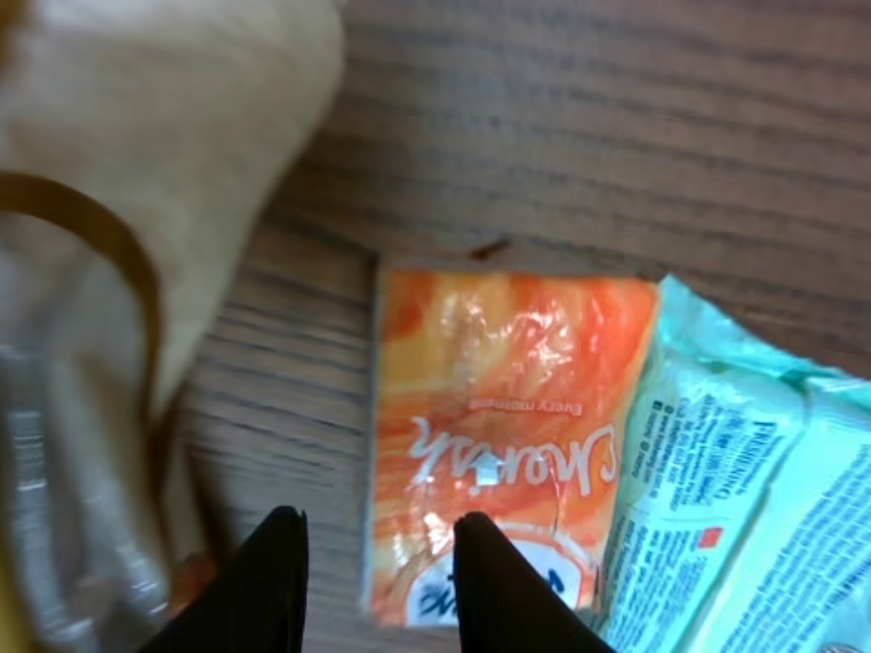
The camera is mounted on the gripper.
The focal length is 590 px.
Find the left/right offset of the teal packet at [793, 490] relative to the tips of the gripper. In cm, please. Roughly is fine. Should be 8 cm to the right.
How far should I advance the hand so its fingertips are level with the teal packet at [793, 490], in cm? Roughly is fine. Approximately 2 cm.
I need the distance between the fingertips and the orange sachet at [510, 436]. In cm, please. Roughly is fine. Around 4 cm to the orange sachet at [510, 436].
